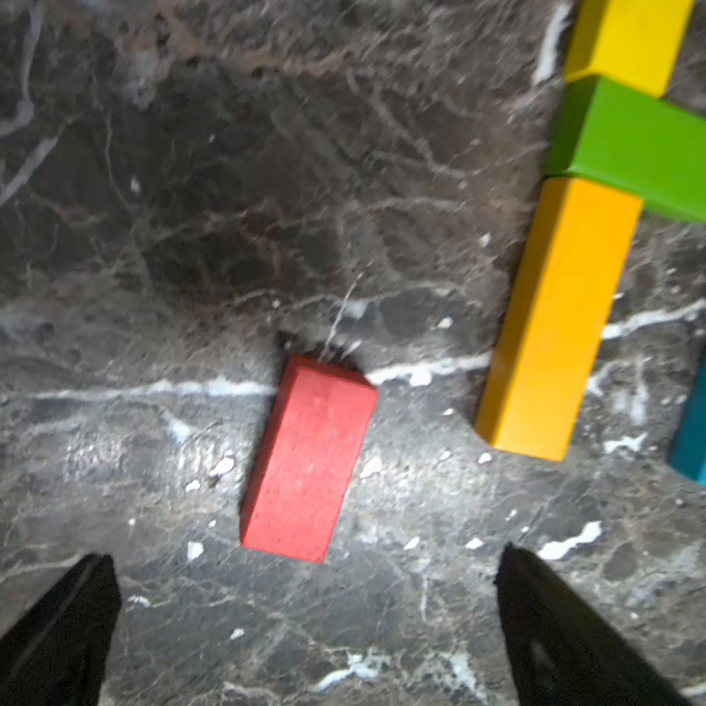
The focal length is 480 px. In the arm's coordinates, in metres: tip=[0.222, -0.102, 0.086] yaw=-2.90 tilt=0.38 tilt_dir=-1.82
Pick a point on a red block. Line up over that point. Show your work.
Red block: pixel (309, 461)
Spot straight below the gripper: (265, 440)
Error right in the image ≈ 0.014 m
Error up in the image ≈ -0.006 m
Image right, in the arm's axes = (cos(yaw), sin(yaw)) = (cos(-2.90), sin(-2.90)) = (-0.971, -0.239)
Image up, in the arm's axes = (-sin(yaw), cos(yaw)) = (0.239, -0.971)
Move = error right · image right + error up · image up = 0.014 · (-0.971, -0.239) + (-0.006) · (0.239, -0.971) = (-0.015, 0.002) m
Target = tip + move = (0.222, -0.102) + (-0.015, 0.002) = (0.207, -0.100) m
Distance to move = √((-0.015)² + 0.002²) = 0.015 m
Lined up to begin with (within 0.02 m)? 0.015 < 0.02, so yes
